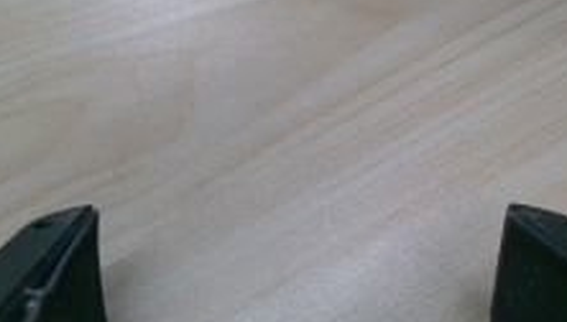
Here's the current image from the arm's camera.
i need the depth for the spot at (67, 85)
Measure in meters. Format: JSON -> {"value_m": 0.130}
Length of the straight line joining the spot at (256, 259) and the spot at (67, 85)? Measure in meters. Format: JSON -> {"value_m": 0.063}
How far back from the lens is the spot at (192, 52)? Measure in meters. Format: JSON -> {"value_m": 0.138}
